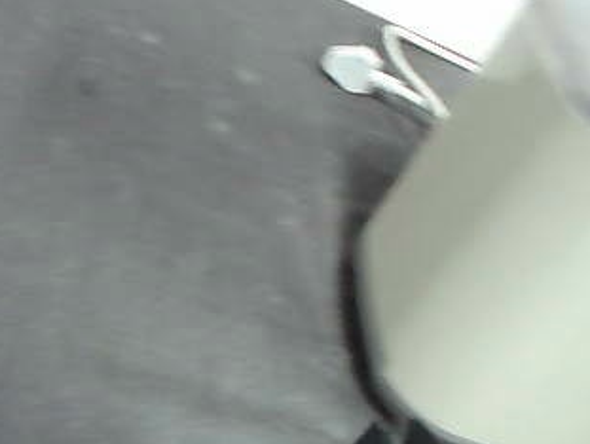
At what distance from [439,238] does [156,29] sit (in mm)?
290

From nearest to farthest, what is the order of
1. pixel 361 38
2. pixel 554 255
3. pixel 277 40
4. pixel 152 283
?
pixel 554 255
pixel 152 283
pixel 277 40
pixel 361 38

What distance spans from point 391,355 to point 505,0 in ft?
1.661

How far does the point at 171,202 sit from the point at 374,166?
0.172 meters

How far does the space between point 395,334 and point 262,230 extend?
0.374 feet

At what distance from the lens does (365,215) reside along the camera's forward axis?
52.7 centimetres

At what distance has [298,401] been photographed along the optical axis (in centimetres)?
38.6

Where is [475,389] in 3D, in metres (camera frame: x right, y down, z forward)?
(0.077, 0.072, 0.362)

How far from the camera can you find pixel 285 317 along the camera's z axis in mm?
424

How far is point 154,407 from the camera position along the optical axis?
0.352 metres

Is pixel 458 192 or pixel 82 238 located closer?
pixel 458 192

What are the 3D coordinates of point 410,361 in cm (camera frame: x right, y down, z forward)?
(5.1, 6.2, 37.6)

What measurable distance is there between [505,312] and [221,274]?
149 millimetres

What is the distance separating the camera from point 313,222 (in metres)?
0.496

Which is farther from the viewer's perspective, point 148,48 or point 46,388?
point 148,48

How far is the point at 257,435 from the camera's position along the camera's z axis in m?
0.362

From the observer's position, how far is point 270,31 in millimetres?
657

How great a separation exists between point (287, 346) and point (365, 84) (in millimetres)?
286

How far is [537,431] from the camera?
1.230 feet

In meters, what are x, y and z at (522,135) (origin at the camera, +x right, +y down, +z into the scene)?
(0.090, -0.034, 0.333)

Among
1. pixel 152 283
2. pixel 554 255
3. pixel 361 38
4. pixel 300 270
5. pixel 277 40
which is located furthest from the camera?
pixel 361 38

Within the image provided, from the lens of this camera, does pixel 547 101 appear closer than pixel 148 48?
Yes

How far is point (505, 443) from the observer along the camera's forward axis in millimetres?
381
